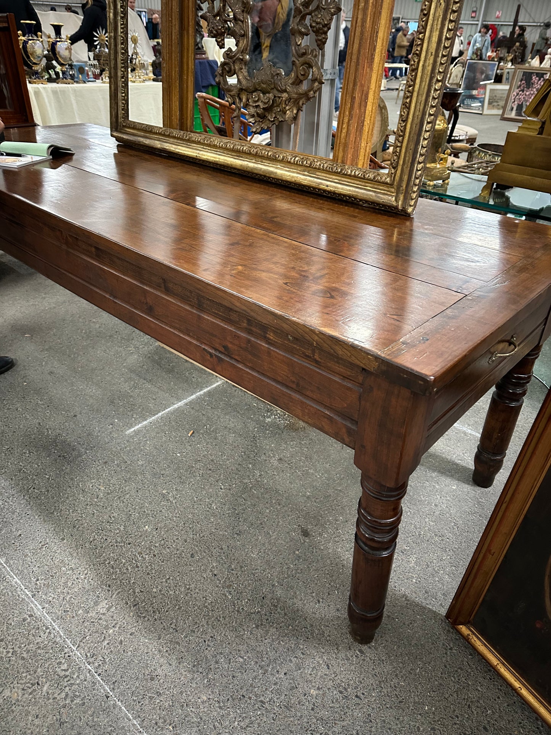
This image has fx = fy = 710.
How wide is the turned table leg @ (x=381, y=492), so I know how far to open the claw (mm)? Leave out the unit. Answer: 112
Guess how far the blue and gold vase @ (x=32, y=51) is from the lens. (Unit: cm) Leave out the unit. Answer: 492.2
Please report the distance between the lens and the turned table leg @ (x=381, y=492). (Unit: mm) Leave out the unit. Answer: 1945
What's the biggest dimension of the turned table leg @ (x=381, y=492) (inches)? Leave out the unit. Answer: 27.3
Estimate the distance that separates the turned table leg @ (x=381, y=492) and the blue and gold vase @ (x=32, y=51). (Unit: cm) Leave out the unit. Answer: 438.0
